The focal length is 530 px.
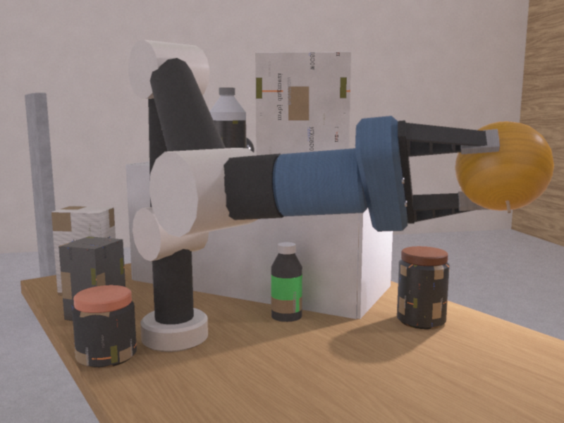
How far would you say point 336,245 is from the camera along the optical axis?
2.902 feet

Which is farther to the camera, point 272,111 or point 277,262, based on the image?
point 272,111

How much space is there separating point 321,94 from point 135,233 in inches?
15.82

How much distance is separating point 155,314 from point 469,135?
0.554 m

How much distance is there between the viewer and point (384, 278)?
3.334 feet

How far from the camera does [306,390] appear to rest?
65.7 cm

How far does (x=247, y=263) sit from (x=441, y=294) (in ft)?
1.136

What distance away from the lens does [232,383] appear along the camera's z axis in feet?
2.214

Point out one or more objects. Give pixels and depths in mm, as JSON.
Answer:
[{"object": "bottle", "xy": [286, 285], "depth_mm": 866}, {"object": "jar", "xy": [423, 287], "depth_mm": 829}, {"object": "box", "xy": [89, 267], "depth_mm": 850}]

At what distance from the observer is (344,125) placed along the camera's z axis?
93.6cm

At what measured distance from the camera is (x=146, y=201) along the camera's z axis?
3.448ft

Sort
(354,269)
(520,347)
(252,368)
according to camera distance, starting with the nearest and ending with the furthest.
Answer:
(252,368)
(520,347)
(354,269)

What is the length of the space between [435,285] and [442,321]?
65mm

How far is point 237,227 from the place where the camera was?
965 millimetres

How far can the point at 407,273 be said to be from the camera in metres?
0.841

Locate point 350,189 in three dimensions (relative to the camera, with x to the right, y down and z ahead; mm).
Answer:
(56, -18, 433)

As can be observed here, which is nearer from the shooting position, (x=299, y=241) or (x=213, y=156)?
(x=213, y=156)

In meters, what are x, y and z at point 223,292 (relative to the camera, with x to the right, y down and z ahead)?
(-0.111, 0.155, 1.003)
